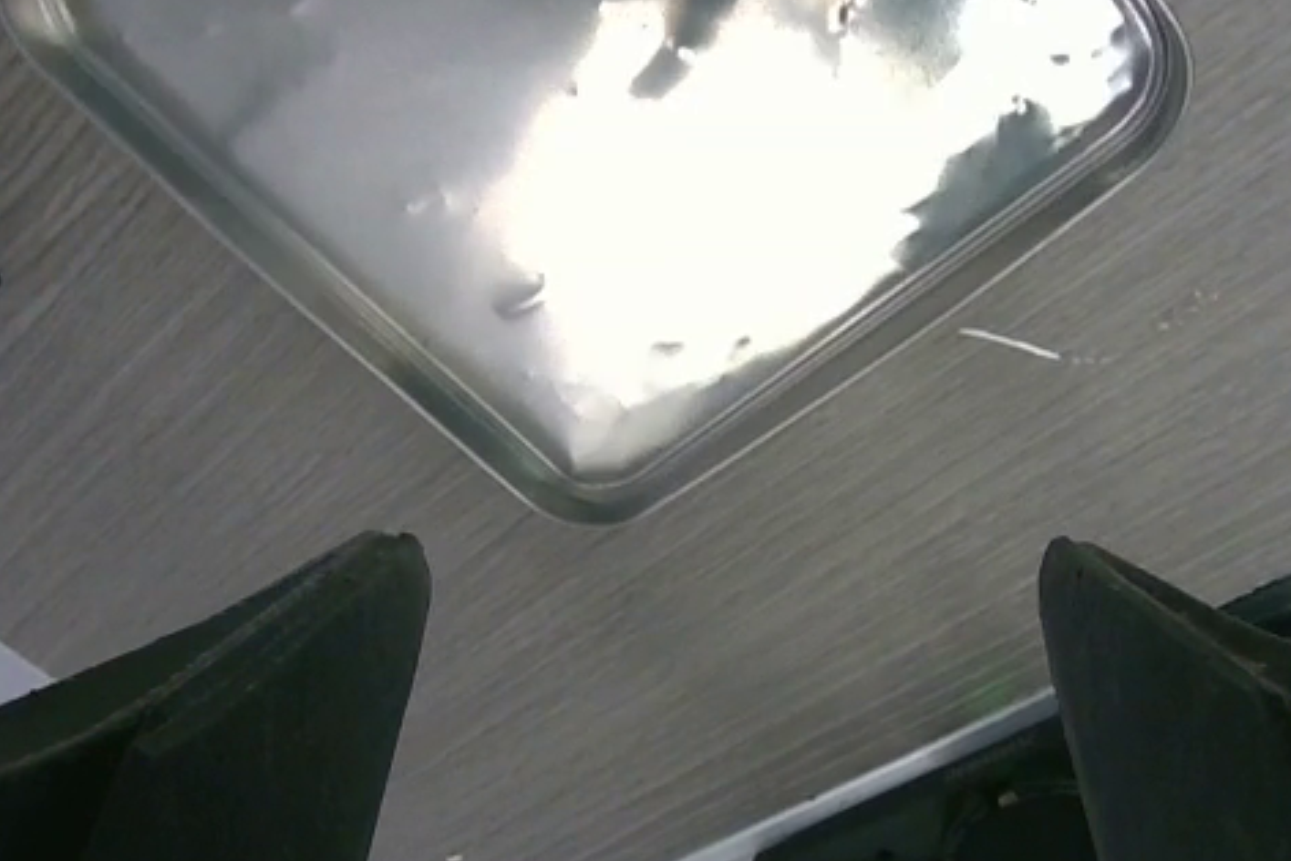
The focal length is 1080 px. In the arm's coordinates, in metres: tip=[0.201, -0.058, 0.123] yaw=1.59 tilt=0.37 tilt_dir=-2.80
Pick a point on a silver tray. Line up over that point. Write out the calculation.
Silver tray: at (622, 88)
Where the gripper would land: (791, 258)
Gap right in the image ≈ -0.036 m
Gap up in the image ≈ 0.037 m
Image right, in the arm's axes = (cos(yaw), sin(yaw)) = (cos(1.59), sin(1.59)) = (-0.019, 1.000)
Image up, in the arm's axes = (-sin(yaw), cos(yaw)) = (-1.000, -0.019)
Move = gap right * image right + gap up * image up = -0.036 * (-0.019, 1.000) + 0.037 * (-1.000, -0.019) = (-0.036, -0.037) m
Target = tip + move = (0.201, -0.058) + (-0.036, -0.037) = (0.165, -0.095) m
Length of the move = sqrt((-0.036)^2 + (-0.037)^2) = 0.052 m
Lined up before moving (within 0.02 m)? 0.052 >= 0.02, so no
